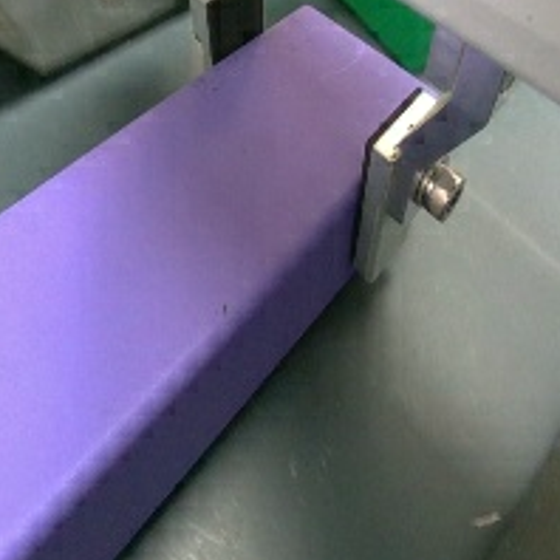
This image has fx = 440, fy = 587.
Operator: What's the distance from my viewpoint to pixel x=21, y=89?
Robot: Its depth is about 188 mm.
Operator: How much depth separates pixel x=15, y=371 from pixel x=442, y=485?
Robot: Estimated 22 mm.
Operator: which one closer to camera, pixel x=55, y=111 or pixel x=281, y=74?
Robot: Pretty sure it's pixel x=281, y=74.
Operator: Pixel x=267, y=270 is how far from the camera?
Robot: I'd say 110 mm.
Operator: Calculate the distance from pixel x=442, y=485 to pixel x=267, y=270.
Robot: Around 63 mm, point to point.
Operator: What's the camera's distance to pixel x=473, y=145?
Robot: 181 mm.
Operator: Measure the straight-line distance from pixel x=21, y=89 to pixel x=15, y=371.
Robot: My estimate is 132 mm.
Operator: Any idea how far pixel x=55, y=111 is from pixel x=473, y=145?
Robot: My estimate is 175 mm.
